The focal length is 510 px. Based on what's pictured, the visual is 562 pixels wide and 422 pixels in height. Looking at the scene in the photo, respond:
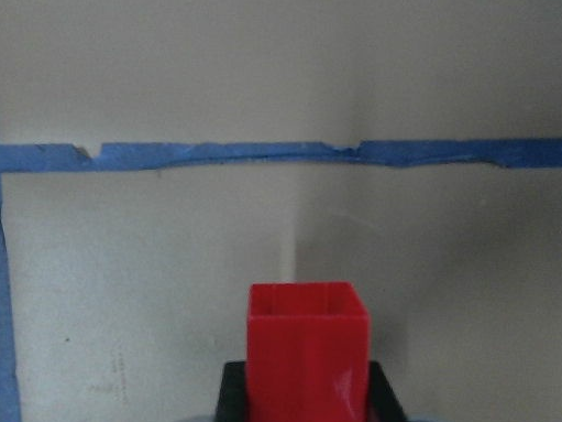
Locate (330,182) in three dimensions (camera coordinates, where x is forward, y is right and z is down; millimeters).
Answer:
(179, 17, -10)

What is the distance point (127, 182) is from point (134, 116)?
0.91 inches

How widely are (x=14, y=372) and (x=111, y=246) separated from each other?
6.2 centimetres

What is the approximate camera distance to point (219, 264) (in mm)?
183

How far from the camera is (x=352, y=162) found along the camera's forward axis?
0.18 metres

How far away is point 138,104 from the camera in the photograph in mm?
175

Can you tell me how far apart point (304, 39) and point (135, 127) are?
0.213 ft

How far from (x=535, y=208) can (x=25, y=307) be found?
18.6cm

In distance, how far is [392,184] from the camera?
0.588 ft

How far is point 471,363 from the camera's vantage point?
0.620 feet

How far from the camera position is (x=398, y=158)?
17.8 centimetres

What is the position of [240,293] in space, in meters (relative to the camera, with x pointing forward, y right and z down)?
(0.185, -0.015, 0.030)

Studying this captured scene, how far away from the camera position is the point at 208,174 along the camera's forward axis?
178mm

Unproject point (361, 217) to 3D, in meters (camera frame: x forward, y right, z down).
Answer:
(0.181, 0.028, 0.002)

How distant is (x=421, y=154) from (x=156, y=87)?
0.09 metres

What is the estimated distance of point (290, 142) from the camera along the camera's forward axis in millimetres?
177

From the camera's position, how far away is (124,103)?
0.17 metres
